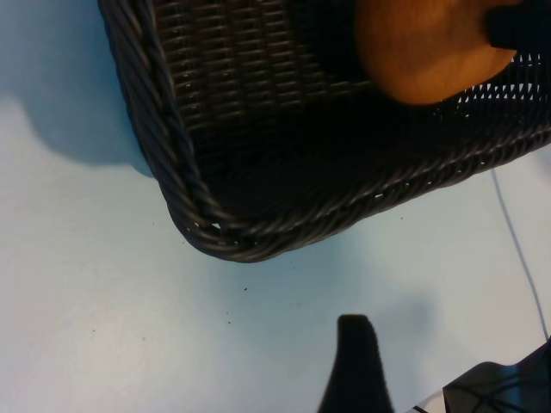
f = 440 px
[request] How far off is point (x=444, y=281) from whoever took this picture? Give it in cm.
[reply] about 26.3 cm
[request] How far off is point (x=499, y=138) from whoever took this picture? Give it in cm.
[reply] about 16.4 cm
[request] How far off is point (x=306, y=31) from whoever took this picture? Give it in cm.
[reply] about 17.9 cm
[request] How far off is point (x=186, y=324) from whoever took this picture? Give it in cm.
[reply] about 16.8 cm
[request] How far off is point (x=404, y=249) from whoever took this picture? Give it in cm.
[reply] about 23.8 cm
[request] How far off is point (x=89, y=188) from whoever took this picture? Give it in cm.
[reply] about 14.3 cm
